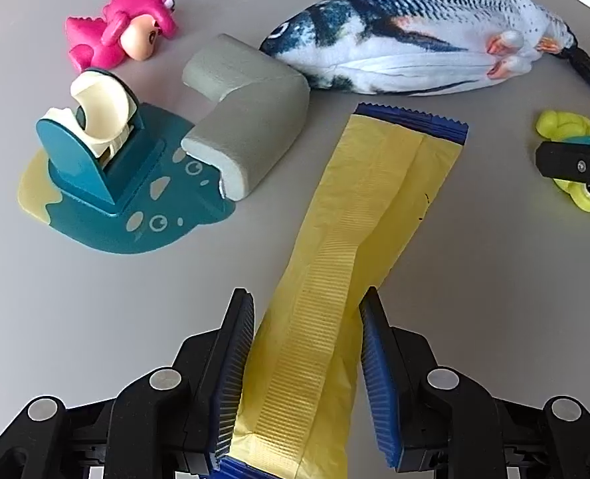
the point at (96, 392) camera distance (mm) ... 135
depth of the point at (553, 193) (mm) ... 192
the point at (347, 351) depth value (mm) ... 102
